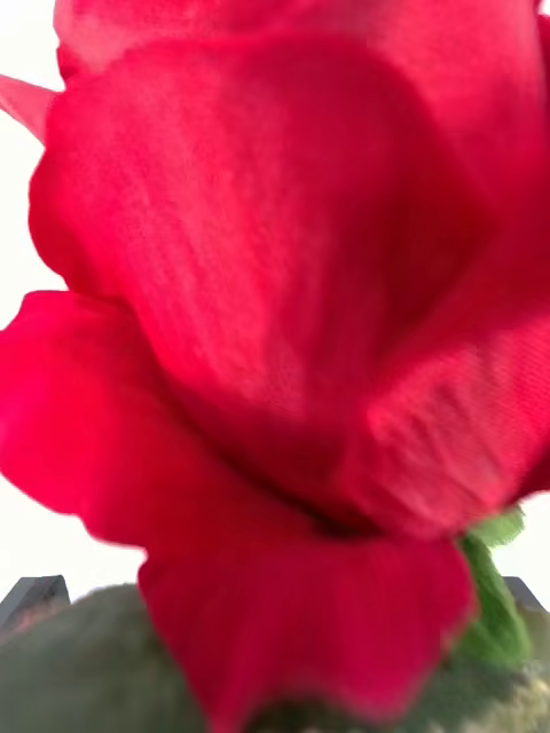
The surface at x=46, y=60: less than 6 cm from camera? Answer yes or no. -> no
Please report the distance between the lens and the surface at x=44, y=544. A rough figure will do. Answer in a sentence. -> I'd say 11 cm.
What distance separates the surface at x=23, y=268 from the camera? A rough figure will do. Tell me briefly. -> Estimated at 10 cm.
In three-dimensional space, how far apart are the surface at x=44, y=544 and the surface at x=23, y=268? A rough figure will do. Tell me briefly. -> About 7 cm.
